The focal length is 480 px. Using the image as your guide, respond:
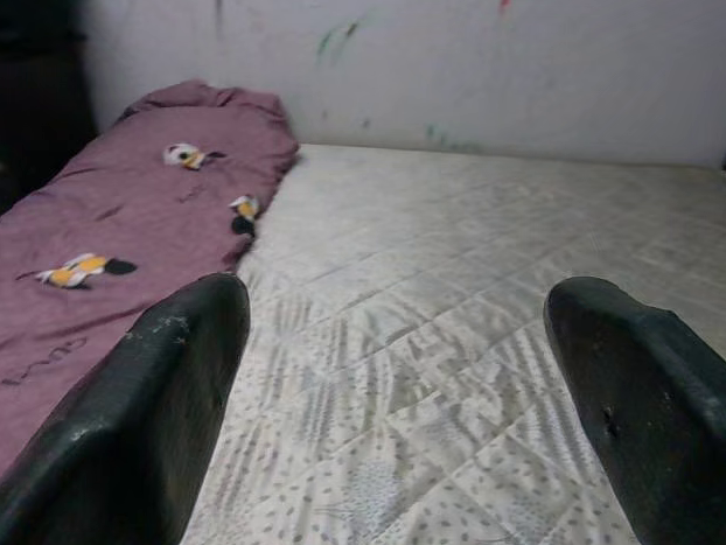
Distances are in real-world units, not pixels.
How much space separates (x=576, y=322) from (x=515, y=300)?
683mm

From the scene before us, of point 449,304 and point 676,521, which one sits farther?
point 449,304

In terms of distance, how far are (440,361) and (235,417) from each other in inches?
10.34

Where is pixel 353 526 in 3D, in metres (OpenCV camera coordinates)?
(-0.009, 0.231, 0.430)

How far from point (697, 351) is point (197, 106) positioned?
133.9 cm

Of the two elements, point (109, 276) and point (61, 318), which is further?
point (109, 276)

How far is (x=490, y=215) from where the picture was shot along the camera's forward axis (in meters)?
1.001

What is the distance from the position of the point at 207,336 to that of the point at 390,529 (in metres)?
0.417

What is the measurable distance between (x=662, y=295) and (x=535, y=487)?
477 millimetres

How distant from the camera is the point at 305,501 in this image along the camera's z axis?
44.9 centimetres

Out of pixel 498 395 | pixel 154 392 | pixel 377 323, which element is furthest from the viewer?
pixel 377 323

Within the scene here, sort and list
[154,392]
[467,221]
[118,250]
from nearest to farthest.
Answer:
[154,392] → [118,250] → [467,221]

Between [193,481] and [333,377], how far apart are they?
1.708ft

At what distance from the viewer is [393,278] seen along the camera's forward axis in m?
0.779

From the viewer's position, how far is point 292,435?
20.13 inches

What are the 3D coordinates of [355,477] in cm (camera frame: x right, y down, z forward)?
(-0.8, 20.4, 47.2)

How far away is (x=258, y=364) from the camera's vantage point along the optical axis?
60.0 centimetres

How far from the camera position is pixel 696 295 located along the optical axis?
2.551ft

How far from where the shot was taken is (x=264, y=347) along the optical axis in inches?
24.71

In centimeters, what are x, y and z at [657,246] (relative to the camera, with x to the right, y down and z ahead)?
(57.7, -5.0, 91.9)

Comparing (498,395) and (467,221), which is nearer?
(498,395)

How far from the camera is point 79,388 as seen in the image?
0.062m

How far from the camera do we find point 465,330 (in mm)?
672
